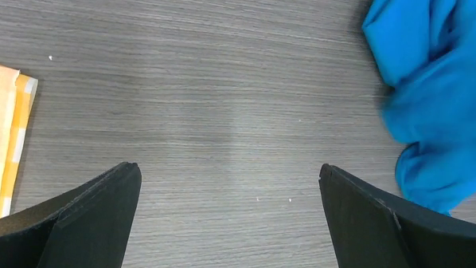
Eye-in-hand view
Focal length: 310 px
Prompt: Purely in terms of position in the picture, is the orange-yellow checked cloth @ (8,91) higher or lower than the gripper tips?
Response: Higher.

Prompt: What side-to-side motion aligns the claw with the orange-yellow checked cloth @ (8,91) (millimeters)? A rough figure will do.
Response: Left 158mm.

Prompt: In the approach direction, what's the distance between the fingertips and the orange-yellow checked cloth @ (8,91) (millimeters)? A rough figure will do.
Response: ~83mm.

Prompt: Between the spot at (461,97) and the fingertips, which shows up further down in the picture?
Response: The fingertips.

